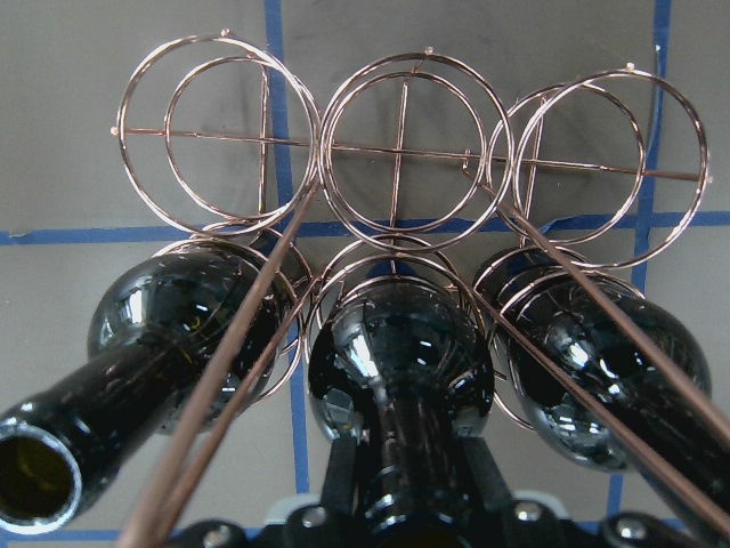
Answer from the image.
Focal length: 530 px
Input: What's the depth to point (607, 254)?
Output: Estimated at 356 millimeters.
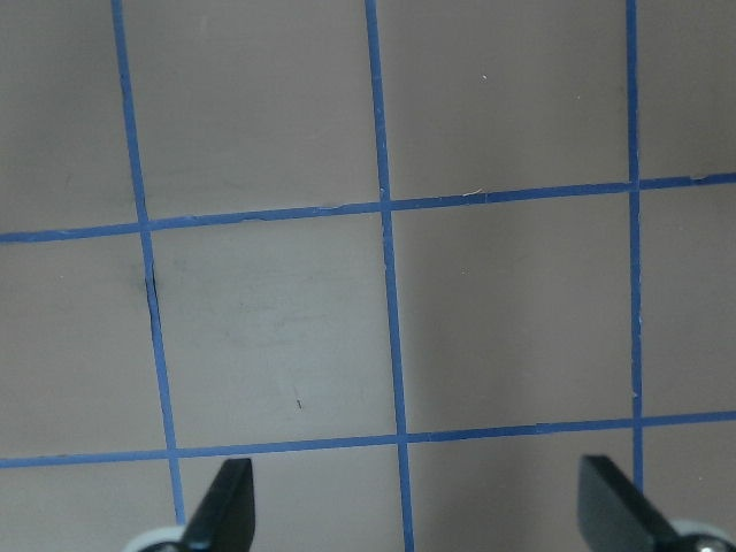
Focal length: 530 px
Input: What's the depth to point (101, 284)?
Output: Estimated at 537 millimeters.
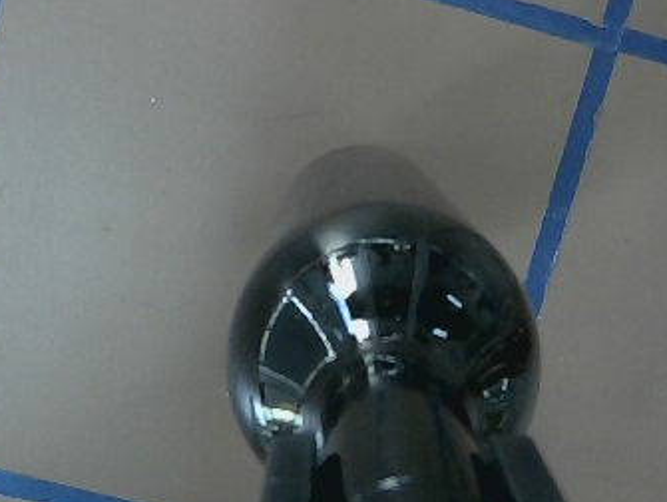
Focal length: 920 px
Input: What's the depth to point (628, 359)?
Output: Estimated at 385 millimeters.
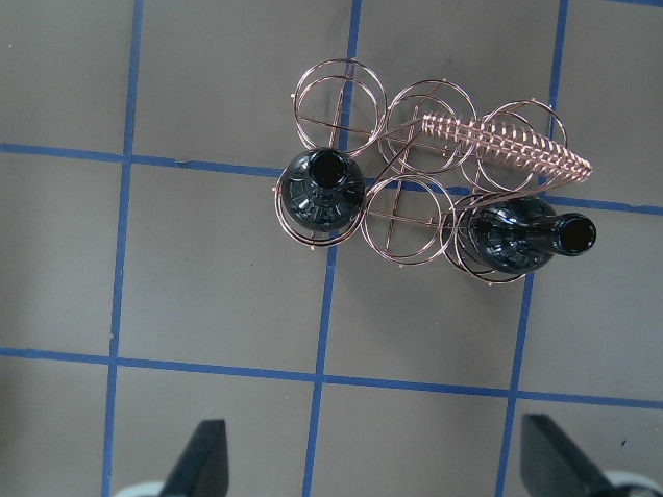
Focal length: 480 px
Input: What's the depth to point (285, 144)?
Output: Estimated at 554 millimeters.
